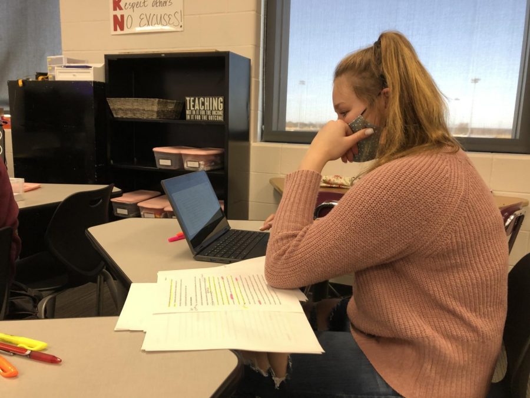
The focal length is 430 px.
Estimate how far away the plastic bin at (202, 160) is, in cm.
269.7
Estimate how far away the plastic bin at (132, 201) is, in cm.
288.5
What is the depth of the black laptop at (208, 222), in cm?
131.0
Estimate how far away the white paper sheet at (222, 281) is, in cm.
92.8
